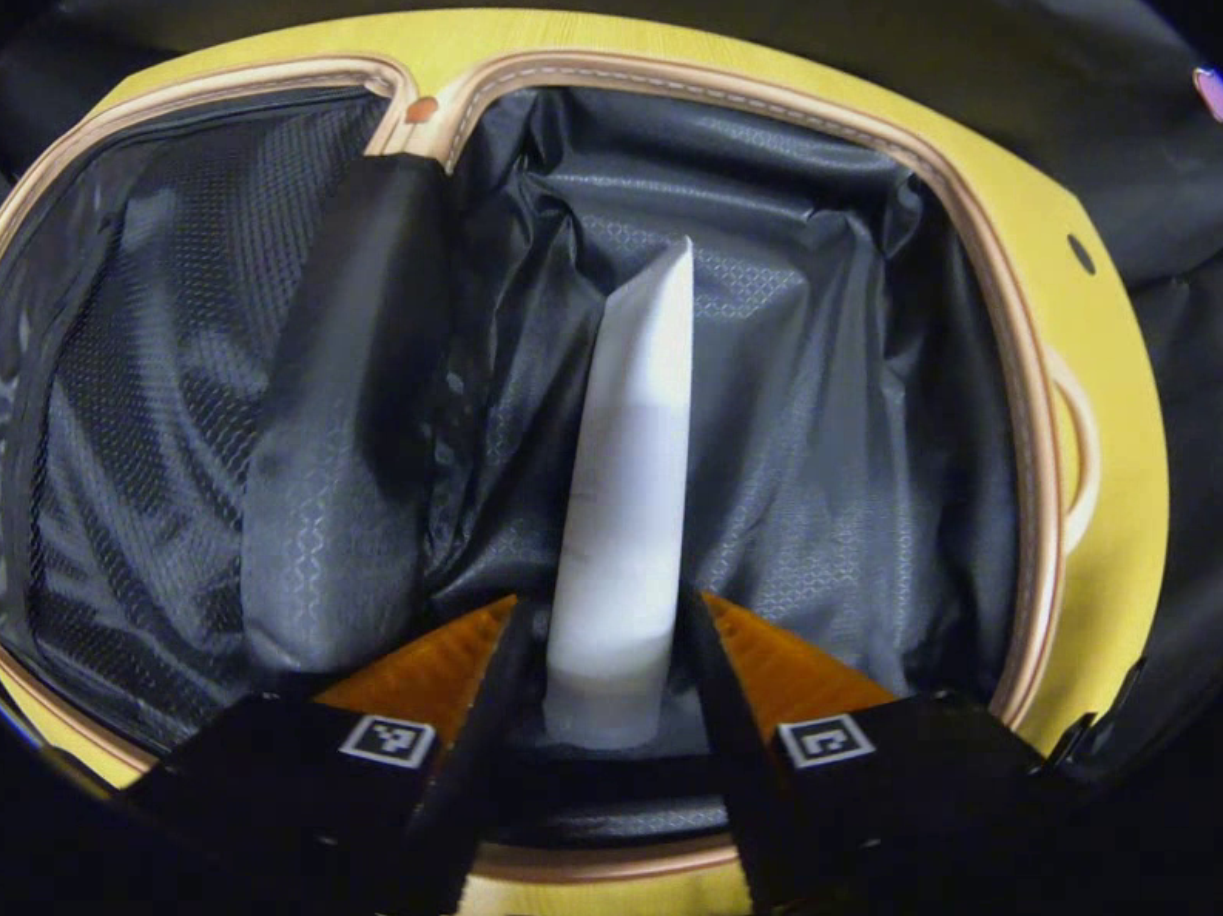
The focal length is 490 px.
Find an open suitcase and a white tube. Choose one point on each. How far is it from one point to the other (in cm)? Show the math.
Open suitcase: at (714, 349), depth: about 18.1 cm
White tube: at (630, 501), depth: about 12.8 cm
Difference across the image: about 6.2 cm
Depth difference = 18.1 - 12.8 = 5.3 cm
Straight-line distance = sqrt(difference across the image^2 + depth difference^2) = sqrt(6.2^2 + 5.3^2) = 8.2 cm
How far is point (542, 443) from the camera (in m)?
0.15
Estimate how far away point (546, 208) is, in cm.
17.6
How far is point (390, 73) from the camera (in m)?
0.12
